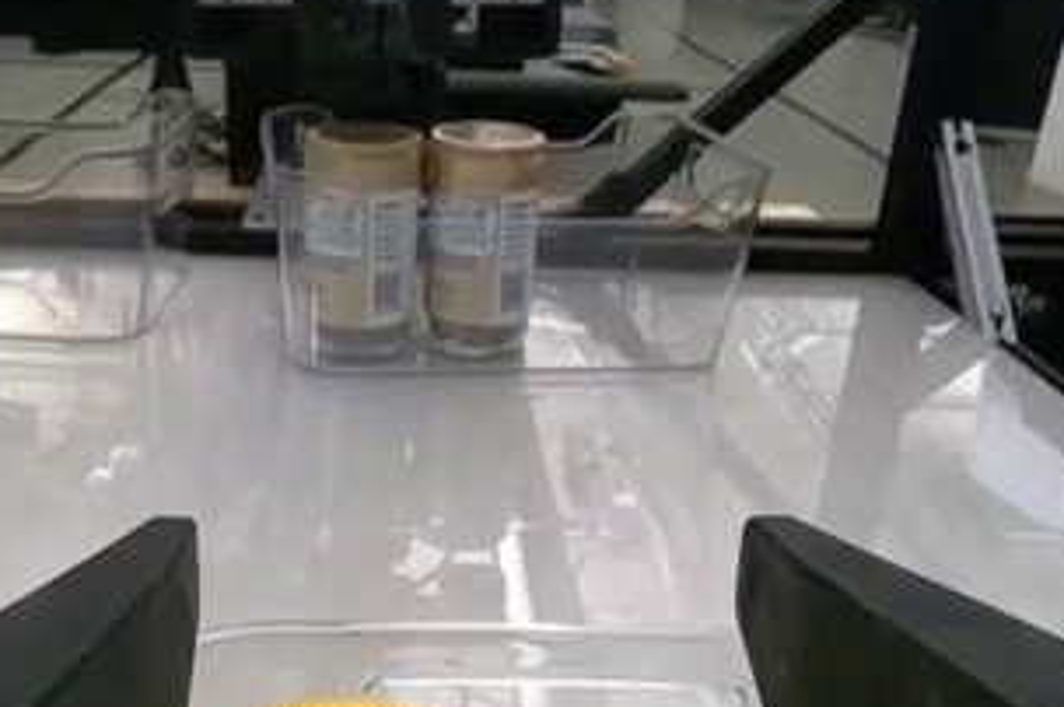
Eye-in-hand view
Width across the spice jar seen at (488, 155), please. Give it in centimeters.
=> about 5.6 centimeters
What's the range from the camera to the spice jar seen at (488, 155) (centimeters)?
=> about 55.9 centimeters
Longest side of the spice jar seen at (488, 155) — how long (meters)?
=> about 0.119 meters
